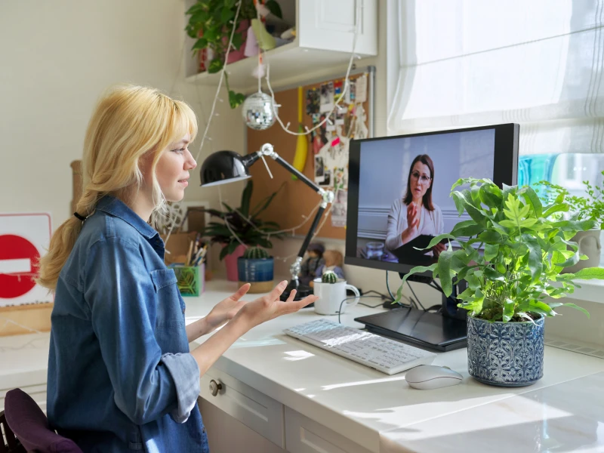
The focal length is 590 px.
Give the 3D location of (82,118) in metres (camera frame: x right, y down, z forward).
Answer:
(-0.81, -0.40, 2.18)

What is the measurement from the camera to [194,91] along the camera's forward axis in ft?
7.93

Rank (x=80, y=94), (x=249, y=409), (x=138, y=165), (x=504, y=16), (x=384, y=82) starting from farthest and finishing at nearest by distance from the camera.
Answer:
(x=80, y=94)
(x=384, y=82)
(x=504, y=16)
(x=249, y=409)
(x=138, y=165)

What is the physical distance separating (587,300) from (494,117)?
1.71 feet

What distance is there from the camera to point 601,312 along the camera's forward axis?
1301mm

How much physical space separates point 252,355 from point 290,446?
21cm

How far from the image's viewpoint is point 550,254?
1073mm

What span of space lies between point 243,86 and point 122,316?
5.69 feet

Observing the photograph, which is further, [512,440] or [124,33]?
[124,33]

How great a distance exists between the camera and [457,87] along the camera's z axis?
1.63 meters

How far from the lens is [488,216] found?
101 centimetres

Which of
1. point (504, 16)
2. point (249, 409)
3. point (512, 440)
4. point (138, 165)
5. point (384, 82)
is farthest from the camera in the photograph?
point (384, 82)

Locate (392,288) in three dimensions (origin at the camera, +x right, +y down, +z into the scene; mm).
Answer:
(284, 192, 1836)

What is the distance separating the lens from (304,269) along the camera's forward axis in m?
2.05

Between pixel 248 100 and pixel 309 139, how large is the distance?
0.28 metres

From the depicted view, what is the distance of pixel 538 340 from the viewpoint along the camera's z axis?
40.4 inches

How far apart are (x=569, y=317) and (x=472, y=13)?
2.73 ft

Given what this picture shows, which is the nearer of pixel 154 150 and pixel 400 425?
pixel 400 425

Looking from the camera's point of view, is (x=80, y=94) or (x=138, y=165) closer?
(x=138, y=165)

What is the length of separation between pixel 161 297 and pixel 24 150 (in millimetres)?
1368

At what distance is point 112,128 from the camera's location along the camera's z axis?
995mm

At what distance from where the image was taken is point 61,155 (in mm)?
2137

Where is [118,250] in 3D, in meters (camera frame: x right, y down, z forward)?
(-0.29, 0.04, 0.92)
